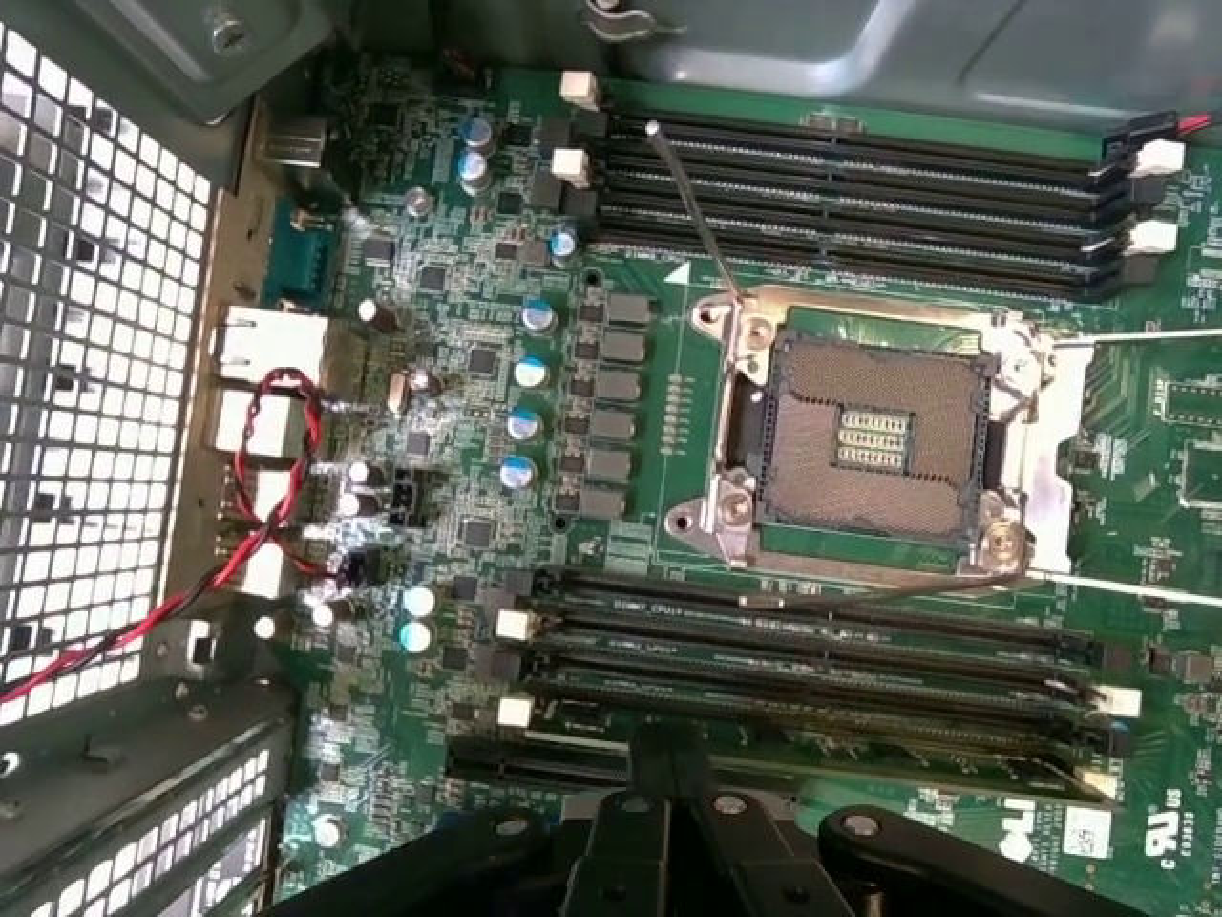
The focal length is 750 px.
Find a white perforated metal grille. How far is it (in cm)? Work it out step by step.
Position in the image: (104, 214)
Edge pixels: (105, 102), (105, 629)
Size in the image = 629 - 102 = 527 px
Actual size ≈ 10.0 cm
Depth = focal length × actual size / size in the image = 750 × 10.0 / 527 = 14.2 cm
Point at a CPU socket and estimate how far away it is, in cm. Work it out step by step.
Position in the image: (913, 449)
Edge pixels: (712, 423), (1054, 460)
Size in the image = √((1054 - 712)² + (460 - 423)²) = 344 px
Actual size ≈ 8.7 cm
Depth = focal length × actual size / size in the image = 750 × 8.7 / 344 = 19.0 cm
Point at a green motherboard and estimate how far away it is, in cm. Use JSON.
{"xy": [455, 268], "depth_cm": 20.5}
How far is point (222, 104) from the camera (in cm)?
15.6
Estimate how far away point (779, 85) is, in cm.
20.5
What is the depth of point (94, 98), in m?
0.13
